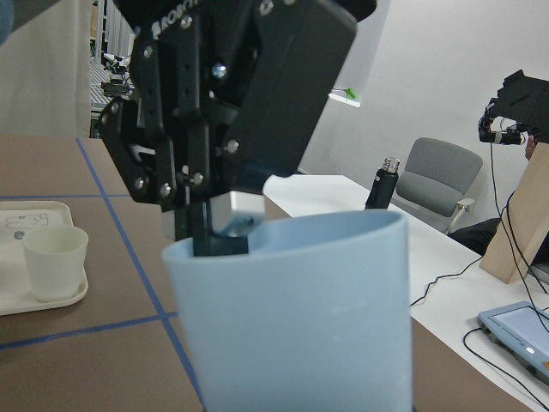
* **the spot at pixel (232, 114) compared to the spot at pixel (36, 96), nearer:** The spot at pixel (232, 114)
* **the spot at pixel (128, 375) depth:** 45.2 centimetres
* **depth at the spot at pixel (500, 233):** 114.0 centimetres
* **estimated depth of the spot at pixel (289, 57):** 13.1 centimetres
* **the spot at pixel (23, 90) camera depth:** 150.0 centimetres
* **the spot at pixel (20, 69) → the spot at pixel (128, 375) length:** 145.0 centimetres
